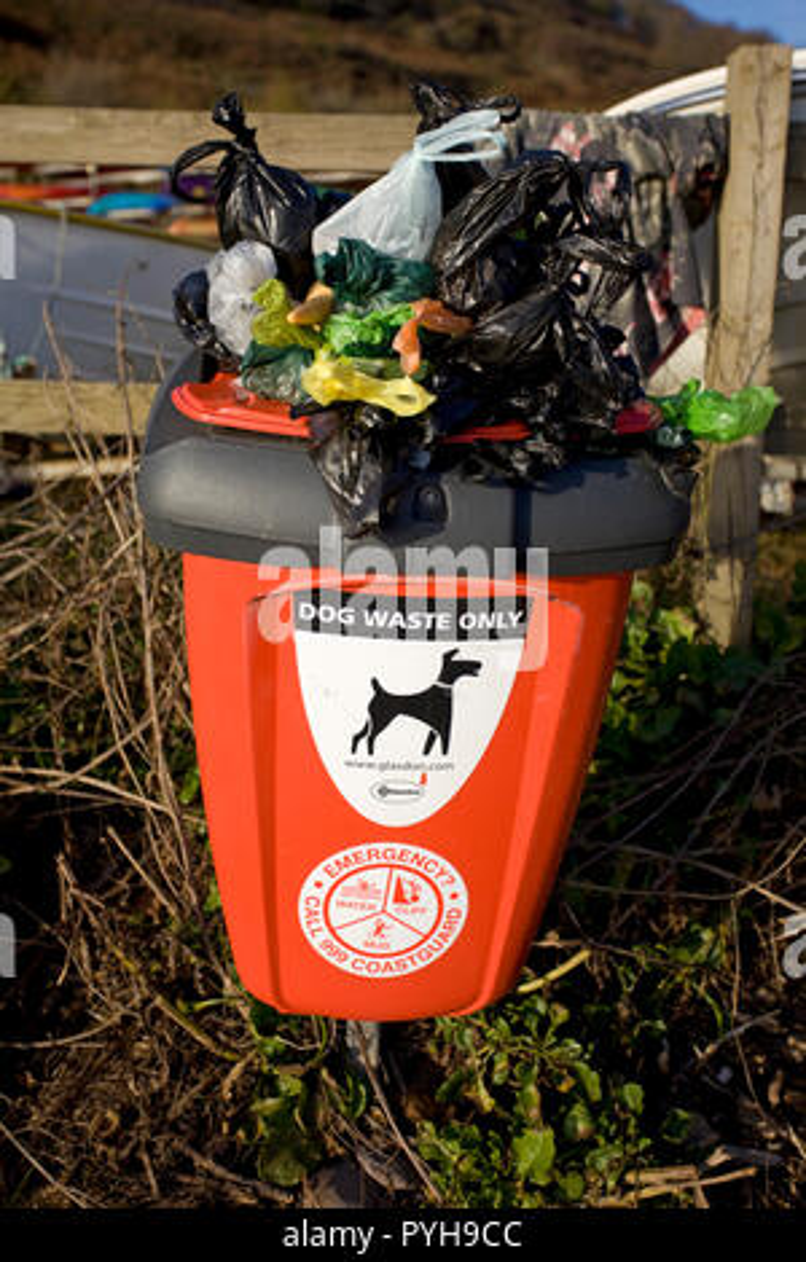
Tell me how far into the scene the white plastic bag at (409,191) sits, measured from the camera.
995 millimetres.
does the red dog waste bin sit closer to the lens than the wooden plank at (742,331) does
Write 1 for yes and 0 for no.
1
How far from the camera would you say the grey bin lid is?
965 millimetres.
